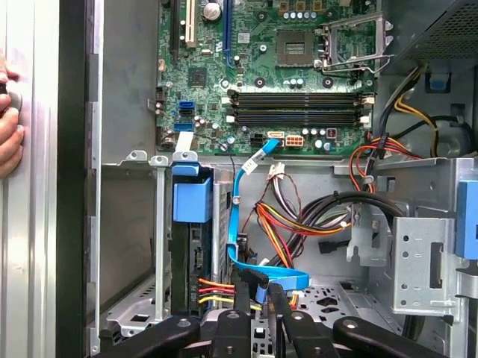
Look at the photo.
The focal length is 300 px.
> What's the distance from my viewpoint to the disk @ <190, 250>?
20.3 centimeters
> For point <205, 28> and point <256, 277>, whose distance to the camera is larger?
point <205, 28>
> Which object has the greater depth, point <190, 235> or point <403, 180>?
point <403, 180>
